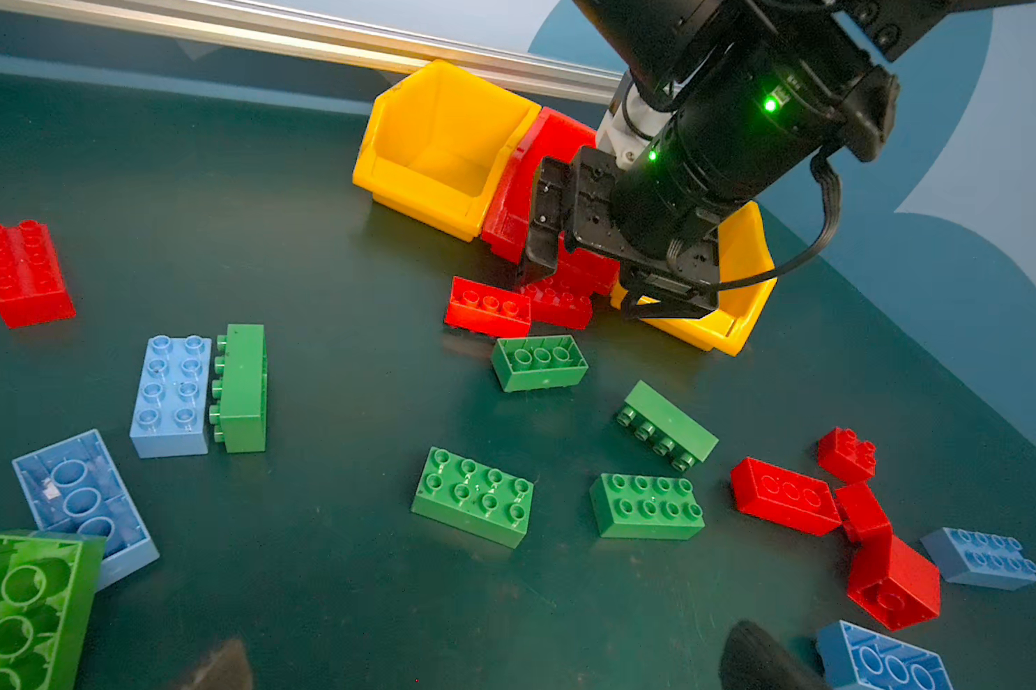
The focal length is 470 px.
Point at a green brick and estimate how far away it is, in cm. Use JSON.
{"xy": [14, 652], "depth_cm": 16.5}
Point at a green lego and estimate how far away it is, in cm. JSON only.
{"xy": [535, 362], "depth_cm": 33.4}
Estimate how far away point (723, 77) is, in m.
0.194
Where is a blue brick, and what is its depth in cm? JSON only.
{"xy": [70, 477], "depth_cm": 20.9}
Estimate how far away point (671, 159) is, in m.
0.221
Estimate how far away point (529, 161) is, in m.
0.405
